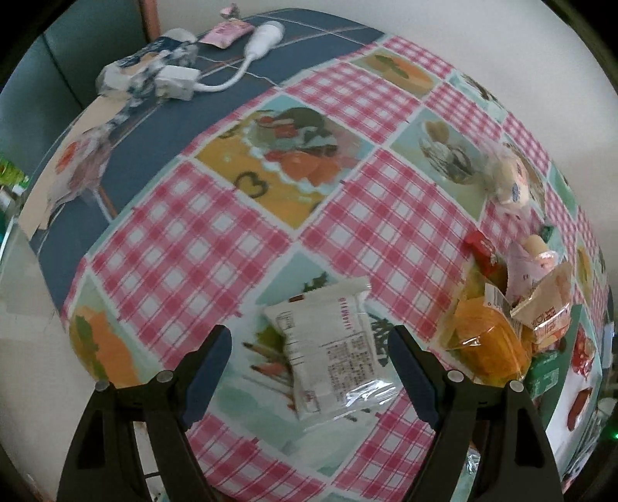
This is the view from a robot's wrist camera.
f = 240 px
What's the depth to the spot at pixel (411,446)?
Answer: Around 12.8 centimetres.
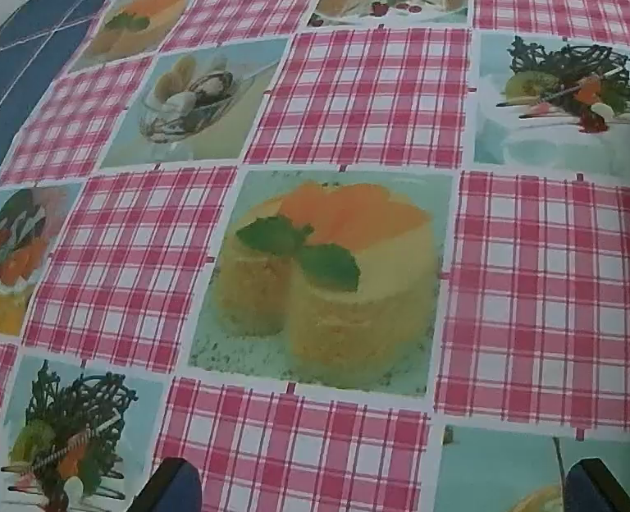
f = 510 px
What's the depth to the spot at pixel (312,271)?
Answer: Around 24.0 centimetres.
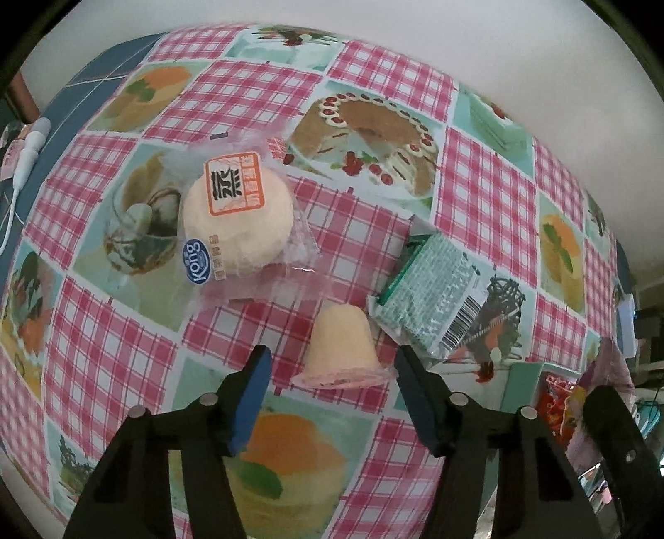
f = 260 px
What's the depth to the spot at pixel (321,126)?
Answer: Around 16.8 centimetres.
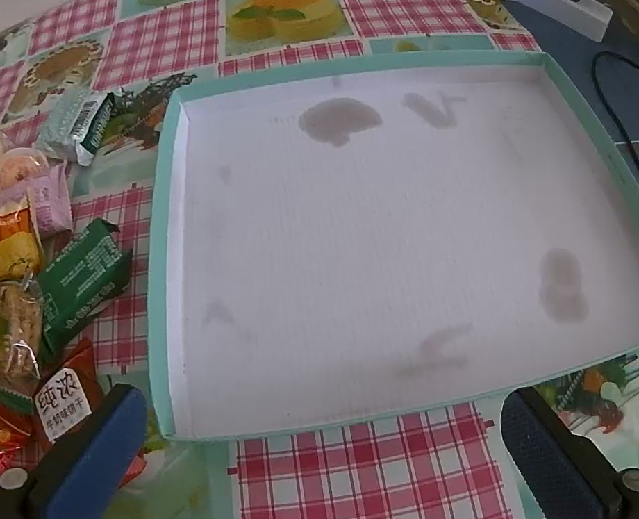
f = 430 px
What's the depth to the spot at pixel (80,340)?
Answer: Around 22.1 centimetres.
